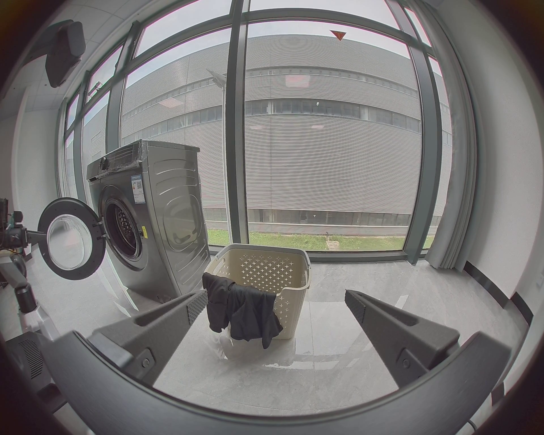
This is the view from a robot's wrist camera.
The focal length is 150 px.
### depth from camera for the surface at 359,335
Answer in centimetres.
51 centimetres

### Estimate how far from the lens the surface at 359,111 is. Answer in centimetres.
79 centimetres

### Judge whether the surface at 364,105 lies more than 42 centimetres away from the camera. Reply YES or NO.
YES

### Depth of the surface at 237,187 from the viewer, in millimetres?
924 millimetres

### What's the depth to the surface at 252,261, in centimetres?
70 centimetres

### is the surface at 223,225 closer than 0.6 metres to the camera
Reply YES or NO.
NO

